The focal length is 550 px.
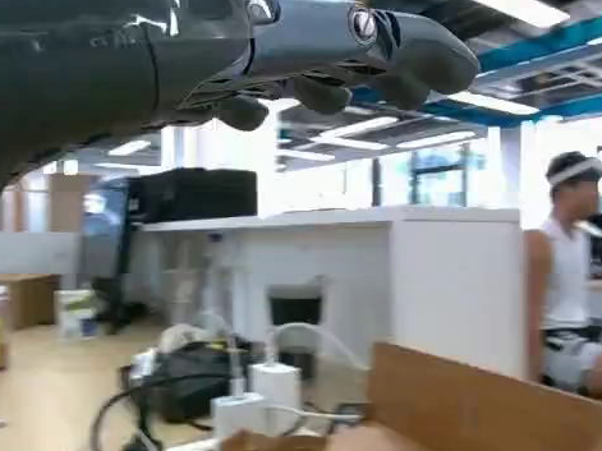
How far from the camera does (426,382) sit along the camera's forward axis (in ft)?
1.10

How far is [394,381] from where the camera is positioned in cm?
36.2

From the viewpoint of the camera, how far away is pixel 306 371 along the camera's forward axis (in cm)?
78.7

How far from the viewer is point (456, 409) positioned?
31.5cm

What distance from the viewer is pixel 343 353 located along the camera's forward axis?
0.85 meters

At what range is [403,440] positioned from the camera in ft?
1.15

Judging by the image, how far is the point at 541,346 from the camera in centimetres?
192.1

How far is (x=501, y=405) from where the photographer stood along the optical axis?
29.0 centimetres
